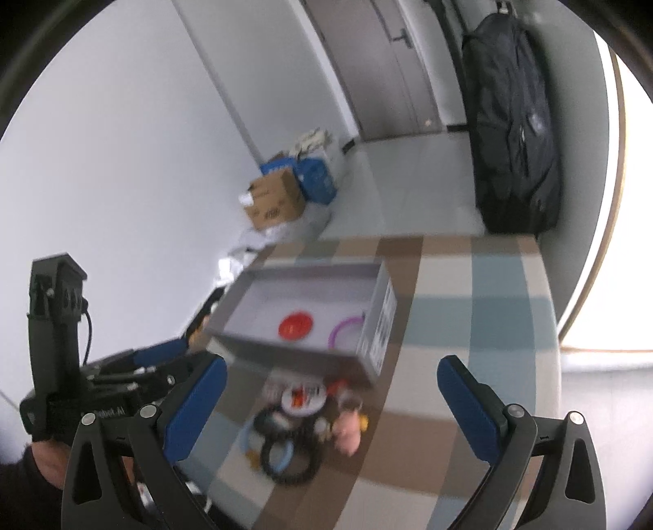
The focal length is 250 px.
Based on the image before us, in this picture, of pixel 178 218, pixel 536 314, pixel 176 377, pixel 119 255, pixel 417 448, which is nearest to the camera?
pixel 176 377

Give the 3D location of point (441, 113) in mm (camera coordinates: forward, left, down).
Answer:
(1726, -977, -1530)

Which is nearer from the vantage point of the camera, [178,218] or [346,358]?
[346,358]

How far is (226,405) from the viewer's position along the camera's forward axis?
235mm

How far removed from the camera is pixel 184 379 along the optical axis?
0.130 m

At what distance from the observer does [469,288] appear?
0.233 meters

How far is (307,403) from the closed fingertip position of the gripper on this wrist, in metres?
0.099

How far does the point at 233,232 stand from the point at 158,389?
3.946 ft

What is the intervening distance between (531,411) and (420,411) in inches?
3.62

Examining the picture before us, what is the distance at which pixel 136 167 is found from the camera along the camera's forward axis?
0.711 m

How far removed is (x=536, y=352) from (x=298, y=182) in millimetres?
1288

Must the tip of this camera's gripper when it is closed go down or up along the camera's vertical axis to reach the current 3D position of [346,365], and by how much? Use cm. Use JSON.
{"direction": "down", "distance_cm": 2.3}

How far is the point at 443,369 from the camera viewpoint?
0.320ft

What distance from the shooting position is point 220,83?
3.141 feet

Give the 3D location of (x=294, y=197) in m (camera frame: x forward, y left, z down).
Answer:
(1.149, 0.181, -0.411)

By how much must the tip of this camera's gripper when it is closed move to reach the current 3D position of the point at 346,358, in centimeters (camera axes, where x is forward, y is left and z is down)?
(4.1, -0.9, 1.5)

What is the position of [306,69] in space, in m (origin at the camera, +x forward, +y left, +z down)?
(1.526, 0.222, -1.795)

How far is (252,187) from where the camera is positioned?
3.894 ft

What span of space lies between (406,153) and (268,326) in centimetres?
186.5

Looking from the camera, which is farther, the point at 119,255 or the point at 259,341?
the point at 119,255

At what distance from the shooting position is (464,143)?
5.103 feet

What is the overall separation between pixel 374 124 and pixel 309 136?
116.1 centimetres

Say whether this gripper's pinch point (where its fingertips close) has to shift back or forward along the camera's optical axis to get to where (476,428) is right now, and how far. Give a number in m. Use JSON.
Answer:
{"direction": "back", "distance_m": 0.064}

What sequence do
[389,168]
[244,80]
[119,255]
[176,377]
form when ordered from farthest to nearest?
1. [389,168]
2. [244,80]
3. [119,255]
4. [176,377]

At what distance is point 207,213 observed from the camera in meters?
1.050

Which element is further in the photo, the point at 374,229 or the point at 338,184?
the point at 338,184

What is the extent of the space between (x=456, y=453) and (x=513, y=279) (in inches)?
7.08
